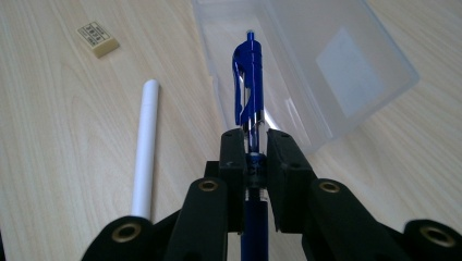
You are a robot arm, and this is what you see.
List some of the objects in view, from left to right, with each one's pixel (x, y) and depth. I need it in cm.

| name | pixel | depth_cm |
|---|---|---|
| small beige block | [100, 42] | 21.3 |
| white cylindrical stick | [143, 176] | 16.5 |
| clear plastic box | [328, 65] | 17.3 |

